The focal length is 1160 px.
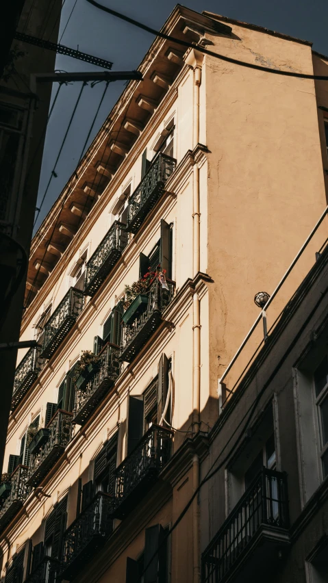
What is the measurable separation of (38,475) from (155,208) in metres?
7.49

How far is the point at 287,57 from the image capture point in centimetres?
3139

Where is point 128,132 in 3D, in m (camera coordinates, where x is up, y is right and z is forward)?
(4.58, -1.02, 33.25)

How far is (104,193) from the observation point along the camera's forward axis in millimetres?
33969

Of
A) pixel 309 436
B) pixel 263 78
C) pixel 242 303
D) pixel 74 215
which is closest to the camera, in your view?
pixel 309 436

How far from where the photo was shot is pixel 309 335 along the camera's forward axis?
17.9 metres

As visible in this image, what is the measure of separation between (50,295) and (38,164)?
18.4 m

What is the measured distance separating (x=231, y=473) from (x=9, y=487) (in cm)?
1264

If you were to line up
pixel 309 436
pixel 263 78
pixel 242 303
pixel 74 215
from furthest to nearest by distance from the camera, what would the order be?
pixel 74 215 > pixel 263 78 > pixel 242 303 > pixel 309 436

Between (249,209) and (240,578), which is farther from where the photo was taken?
(249,209)

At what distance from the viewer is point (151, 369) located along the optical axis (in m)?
25.8

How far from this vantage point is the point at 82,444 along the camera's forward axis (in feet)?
93.0

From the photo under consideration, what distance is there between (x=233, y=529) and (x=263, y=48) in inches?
658

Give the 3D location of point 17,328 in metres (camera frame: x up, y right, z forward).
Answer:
(-0.58, -2.27, 17.94)

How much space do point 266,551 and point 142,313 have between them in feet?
33.8

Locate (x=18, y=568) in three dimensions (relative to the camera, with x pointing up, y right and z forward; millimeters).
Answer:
(-7127, -3743, 29688)

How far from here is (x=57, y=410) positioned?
2944cm

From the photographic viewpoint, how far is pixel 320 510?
1590 centimetres

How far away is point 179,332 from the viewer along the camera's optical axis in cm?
2494

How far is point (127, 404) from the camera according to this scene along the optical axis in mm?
26141

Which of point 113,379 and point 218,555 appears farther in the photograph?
point 113,379

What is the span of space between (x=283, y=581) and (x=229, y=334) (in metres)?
7.90

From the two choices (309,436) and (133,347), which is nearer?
(309,436)
